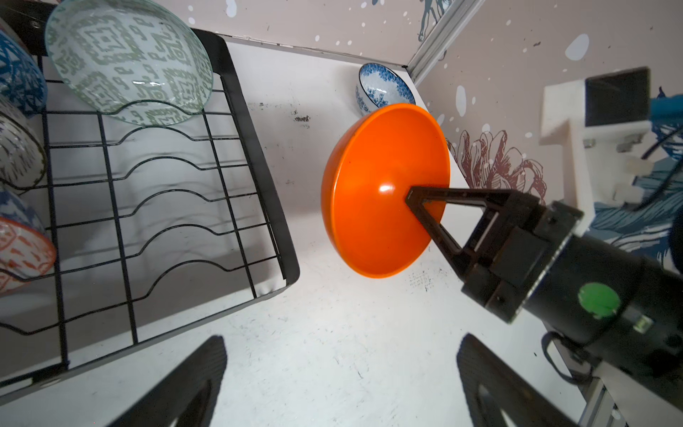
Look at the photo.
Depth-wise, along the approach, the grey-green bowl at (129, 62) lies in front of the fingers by 9 in.
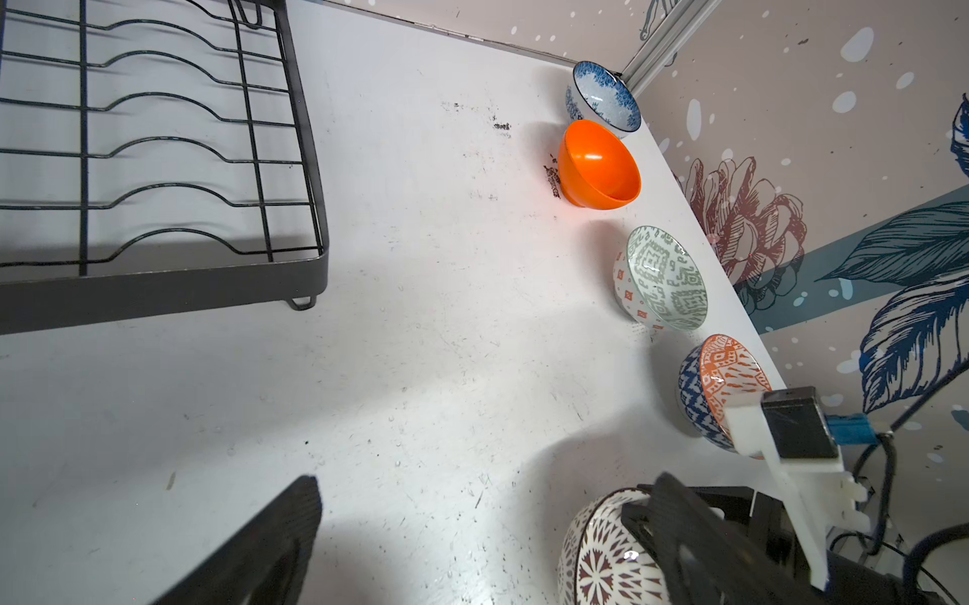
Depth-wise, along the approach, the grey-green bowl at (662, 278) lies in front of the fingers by 13 in.
